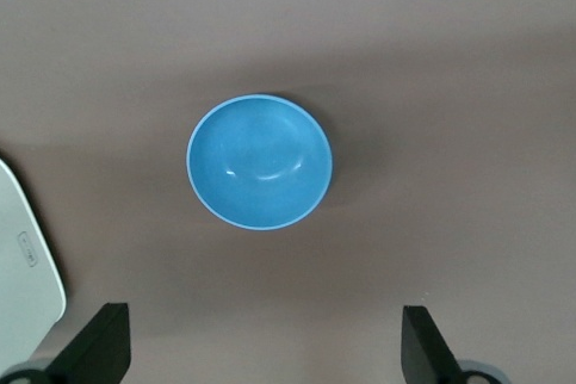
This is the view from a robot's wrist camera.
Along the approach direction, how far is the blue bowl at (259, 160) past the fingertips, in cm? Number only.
31.1

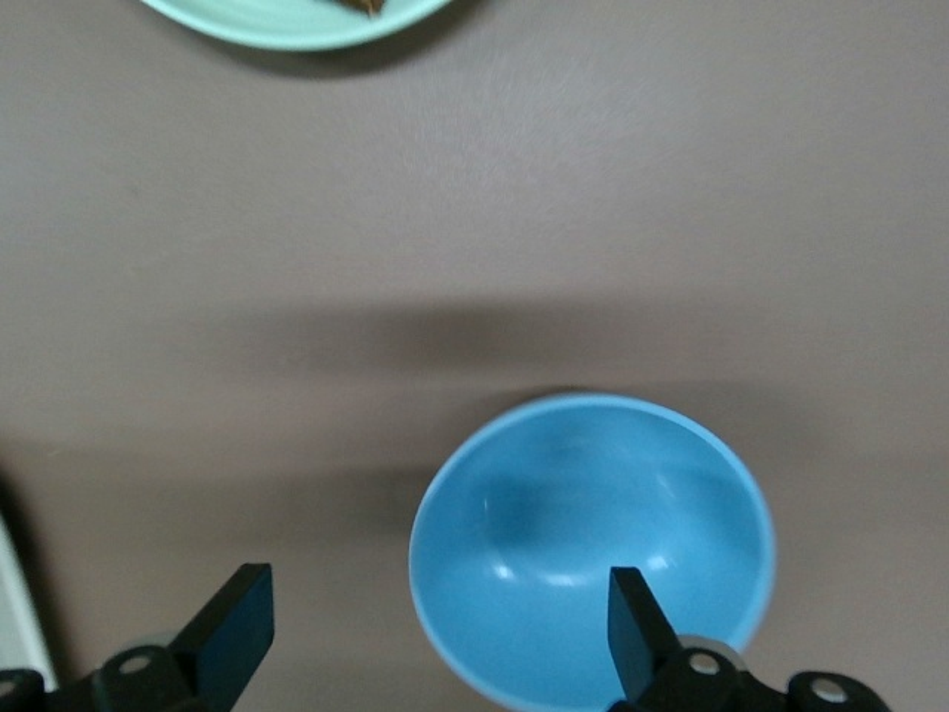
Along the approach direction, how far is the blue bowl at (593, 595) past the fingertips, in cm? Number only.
9.1

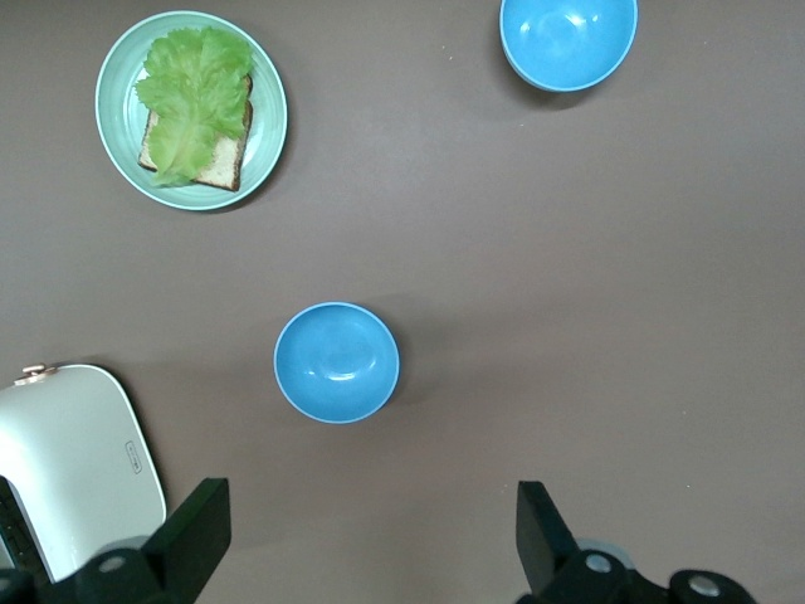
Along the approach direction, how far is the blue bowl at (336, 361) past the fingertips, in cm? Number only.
40.2

